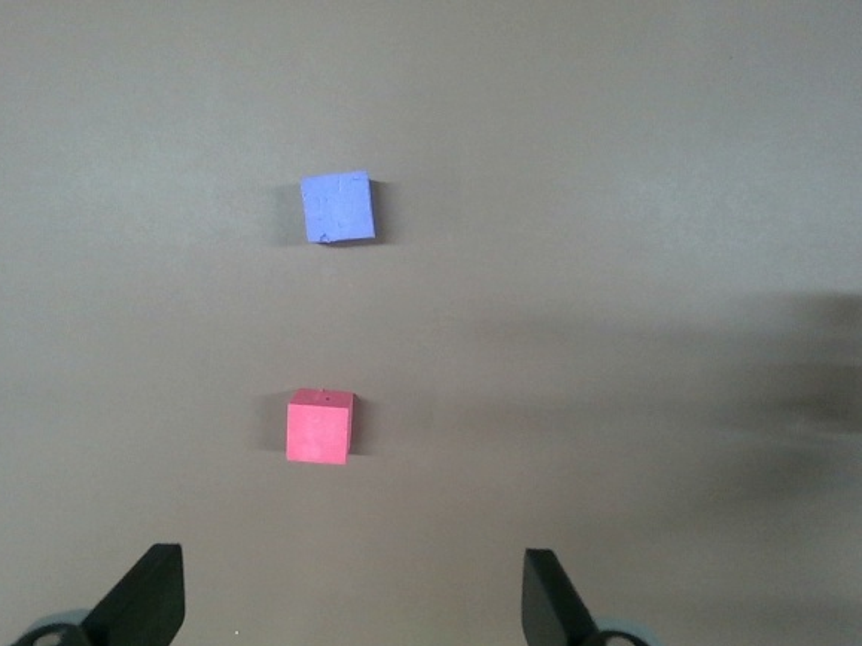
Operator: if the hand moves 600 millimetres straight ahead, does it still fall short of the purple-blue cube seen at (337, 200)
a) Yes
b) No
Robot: b) No
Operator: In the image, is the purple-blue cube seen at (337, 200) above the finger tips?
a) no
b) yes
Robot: b) yes
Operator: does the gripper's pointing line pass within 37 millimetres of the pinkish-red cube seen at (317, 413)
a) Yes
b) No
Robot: b) No
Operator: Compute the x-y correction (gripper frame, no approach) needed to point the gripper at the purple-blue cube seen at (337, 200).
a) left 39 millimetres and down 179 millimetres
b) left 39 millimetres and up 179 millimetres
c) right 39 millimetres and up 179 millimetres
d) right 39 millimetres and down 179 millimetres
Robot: b) left 39 millimetres and up 179 millimetres
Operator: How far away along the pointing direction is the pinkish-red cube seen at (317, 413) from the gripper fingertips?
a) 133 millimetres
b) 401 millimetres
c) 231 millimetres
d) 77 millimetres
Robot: b) 401 millimetres
